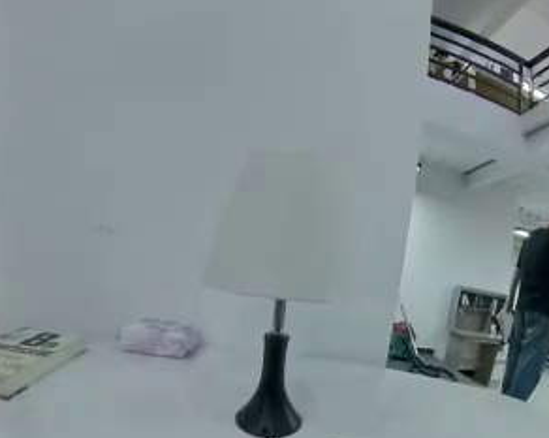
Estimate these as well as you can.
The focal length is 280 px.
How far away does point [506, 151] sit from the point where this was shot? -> 2323 mm
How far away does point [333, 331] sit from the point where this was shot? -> 661 mm
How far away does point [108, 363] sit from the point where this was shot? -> 501 mm
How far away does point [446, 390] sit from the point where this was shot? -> 477 mm
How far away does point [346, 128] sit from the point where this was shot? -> 742 mm
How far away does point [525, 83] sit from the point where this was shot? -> 2572 mm
